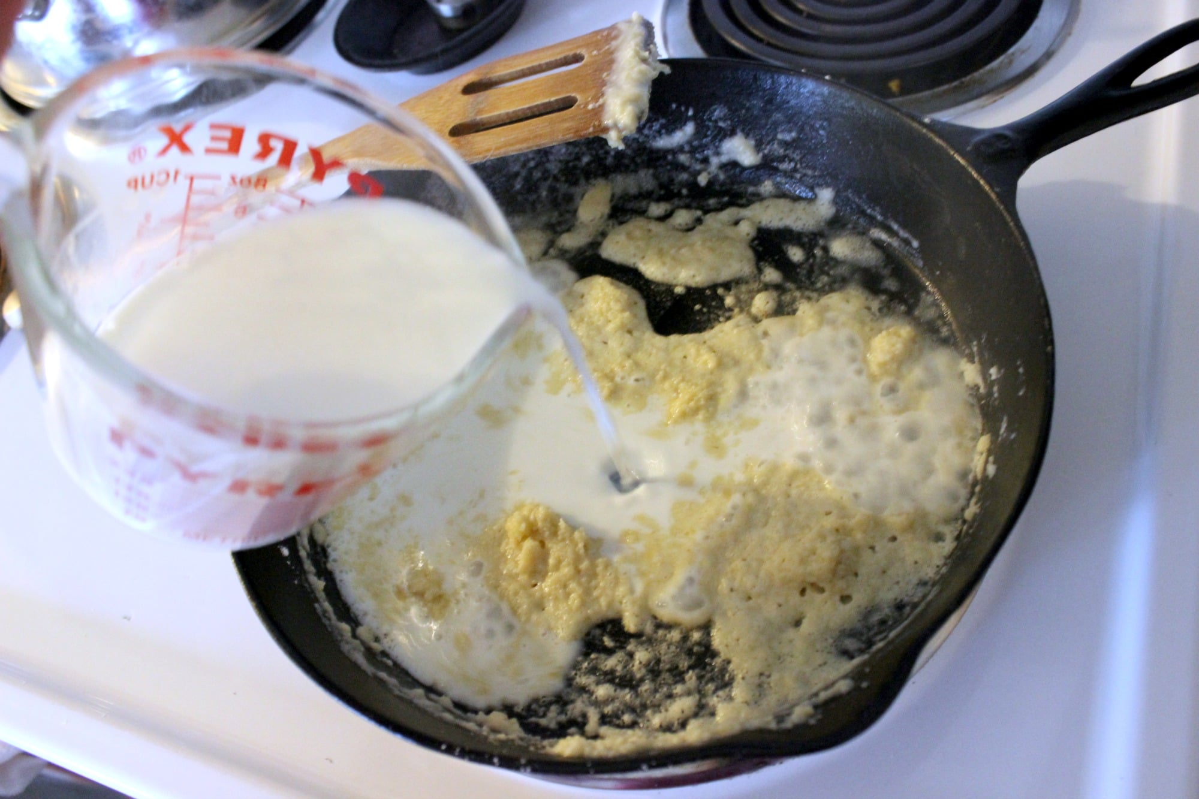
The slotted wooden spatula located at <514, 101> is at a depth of 48.7 centimeters.
